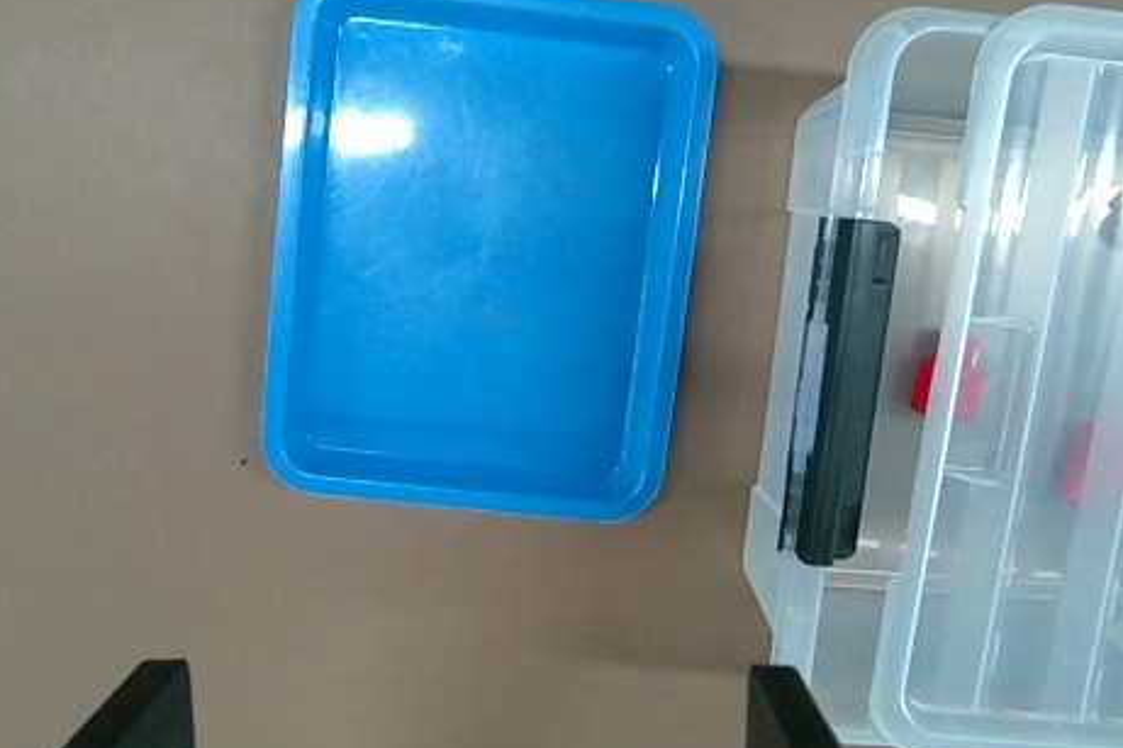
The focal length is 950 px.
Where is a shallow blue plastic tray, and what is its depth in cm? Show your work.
Location: (485, 239)
Endpoints: (276, 225), (693, 267)
Size in the image = sqrt((693 - 276)^2 + (267 - 225)^2) = 419 px
Real size ≈ 26.8 cm
Distance = focal length * real size / size in the image = 950 * 26.8 / 419 = 60.8 cm
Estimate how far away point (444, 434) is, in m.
0.642
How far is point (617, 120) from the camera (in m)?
0.616
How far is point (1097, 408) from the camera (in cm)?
49.0
